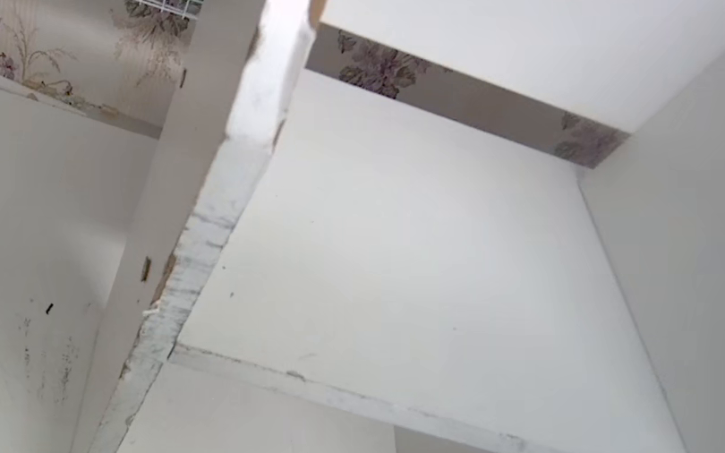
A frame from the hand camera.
In terms of distance from the camera, does the spot at (62, 105) exceed the spot at (392, 154)?
Yes
please estimate depth for the spot at (443, 286)
I need it in cm. Round it.
23
Less than 20 centimeters between the lens and the spot at (607, 363)?
No
Report the depth value at the spot at (385, 4). I need it in cm. Round it.
24
what is distance between the spot at (385, 4) and the spot at (607, 363)
I need it in cm. Round it.
15
Check whether the distance from the camera to the spot at (397, 149) exceeds 40 centimeters.
No
